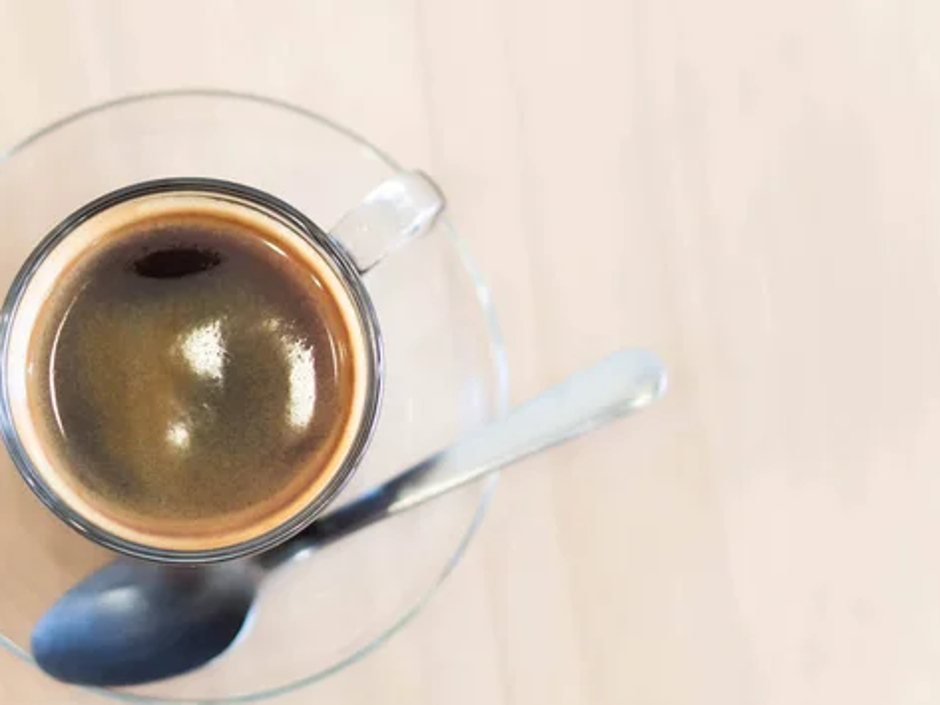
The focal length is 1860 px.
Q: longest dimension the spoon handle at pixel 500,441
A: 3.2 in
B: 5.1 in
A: A
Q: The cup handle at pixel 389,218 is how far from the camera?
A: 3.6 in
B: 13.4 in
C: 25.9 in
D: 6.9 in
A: B
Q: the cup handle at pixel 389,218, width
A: 0.5 in
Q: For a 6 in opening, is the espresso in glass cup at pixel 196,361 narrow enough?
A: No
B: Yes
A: B
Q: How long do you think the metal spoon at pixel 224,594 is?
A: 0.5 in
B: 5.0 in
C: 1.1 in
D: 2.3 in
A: B
